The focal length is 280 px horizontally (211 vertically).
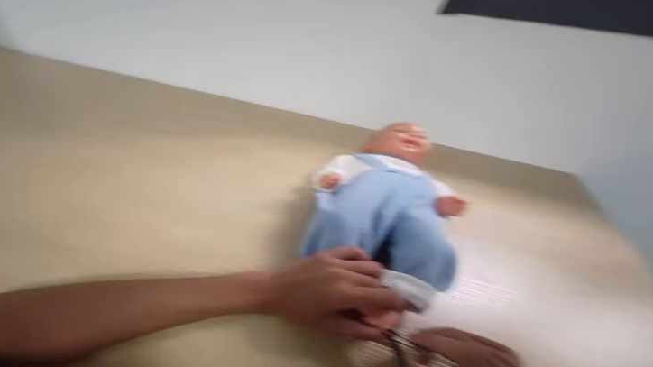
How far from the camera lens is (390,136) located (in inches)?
20.10

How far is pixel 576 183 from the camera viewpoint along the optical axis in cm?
73.1

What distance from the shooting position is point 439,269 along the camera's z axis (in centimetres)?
30.5

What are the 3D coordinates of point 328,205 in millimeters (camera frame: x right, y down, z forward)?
(1, 36, 339)

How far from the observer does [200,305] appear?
0.223 meters

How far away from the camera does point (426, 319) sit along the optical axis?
67.3 cm

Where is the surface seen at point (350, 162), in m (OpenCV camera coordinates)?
(0.034, -0.044, 0.466)

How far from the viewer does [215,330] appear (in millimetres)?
225

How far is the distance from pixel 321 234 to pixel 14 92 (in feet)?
2.650

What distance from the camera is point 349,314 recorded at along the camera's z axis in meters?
0.262

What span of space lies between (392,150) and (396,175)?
103 millimetres

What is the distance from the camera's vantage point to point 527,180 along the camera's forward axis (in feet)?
2.297

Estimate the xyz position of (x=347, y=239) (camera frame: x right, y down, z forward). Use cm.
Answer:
(2.0, 8.1, 31.1)

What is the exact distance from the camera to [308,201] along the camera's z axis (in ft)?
1.388
